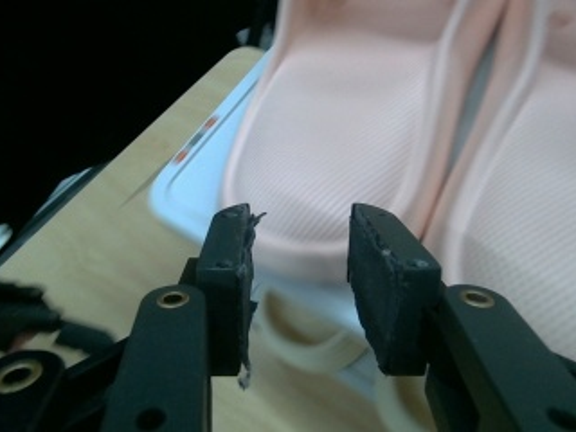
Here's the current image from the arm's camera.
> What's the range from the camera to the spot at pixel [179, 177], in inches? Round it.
8
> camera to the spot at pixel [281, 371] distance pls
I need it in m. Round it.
0.31
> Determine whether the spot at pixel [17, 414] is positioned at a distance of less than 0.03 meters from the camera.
no
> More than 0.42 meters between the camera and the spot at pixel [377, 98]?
no
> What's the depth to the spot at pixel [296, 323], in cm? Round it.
28
